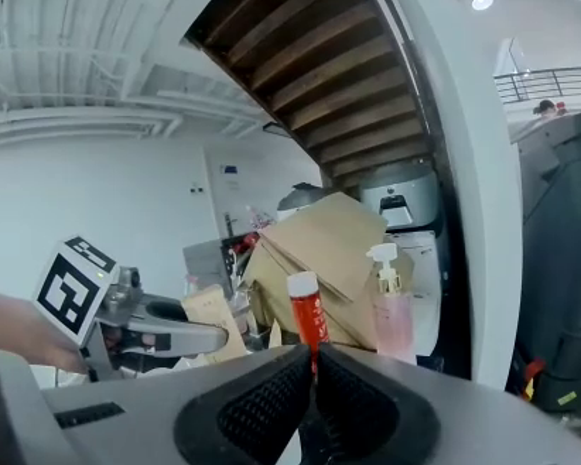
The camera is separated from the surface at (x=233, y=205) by 311.2cm.
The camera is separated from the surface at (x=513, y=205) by 33.9cm.
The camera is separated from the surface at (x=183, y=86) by 199.2cm.
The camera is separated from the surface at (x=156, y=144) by 235.6cm.
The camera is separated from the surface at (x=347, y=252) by 53.7cm.
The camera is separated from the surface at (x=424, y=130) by 173.2cm.
